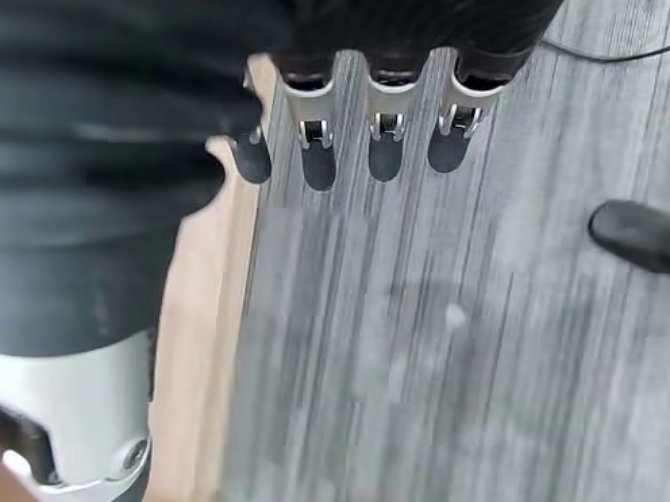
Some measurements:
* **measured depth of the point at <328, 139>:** 0.159 metres
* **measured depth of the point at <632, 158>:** 0.560 metres
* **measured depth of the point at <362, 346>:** 0.639 metres
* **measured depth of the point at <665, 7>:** 0.562 metres
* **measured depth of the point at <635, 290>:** 0.548 metres
